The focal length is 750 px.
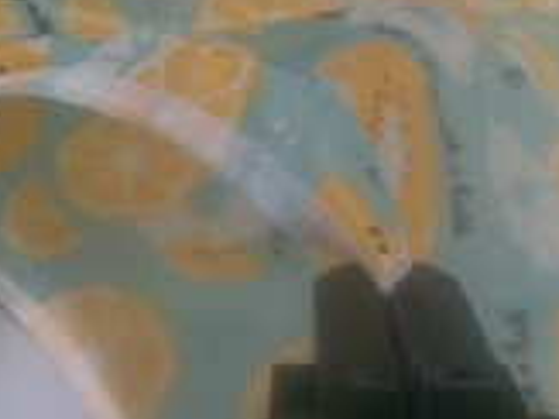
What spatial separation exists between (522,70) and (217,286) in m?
0.127

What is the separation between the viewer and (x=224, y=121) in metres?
0.158

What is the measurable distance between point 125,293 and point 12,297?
0.032 m

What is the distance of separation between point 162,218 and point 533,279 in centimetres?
10.4

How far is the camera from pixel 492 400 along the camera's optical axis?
0.249 feet

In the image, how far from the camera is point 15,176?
22.3 cm

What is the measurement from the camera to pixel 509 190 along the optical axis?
8.57 inches

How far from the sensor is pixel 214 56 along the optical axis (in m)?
0.173

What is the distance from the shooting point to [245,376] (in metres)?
0.190

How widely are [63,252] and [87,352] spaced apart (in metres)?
0.029

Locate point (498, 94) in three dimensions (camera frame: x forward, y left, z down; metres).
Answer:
(0.241, -0.071, -0.037)

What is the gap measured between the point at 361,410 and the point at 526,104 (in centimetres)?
18.6

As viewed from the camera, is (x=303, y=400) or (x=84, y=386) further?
(x=84, y=386)

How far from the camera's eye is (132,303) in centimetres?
20.4

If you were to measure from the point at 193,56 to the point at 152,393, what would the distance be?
0.085 meters

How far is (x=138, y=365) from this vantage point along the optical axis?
19.6cm

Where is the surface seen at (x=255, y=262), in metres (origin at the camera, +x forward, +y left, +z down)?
(0.204, 0.006, 0.015)

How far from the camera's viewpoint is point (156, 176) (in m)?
0.213

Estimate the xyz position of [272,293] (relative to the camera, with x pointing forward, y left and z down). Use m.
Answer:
(0.199, 0.002, 0.023)
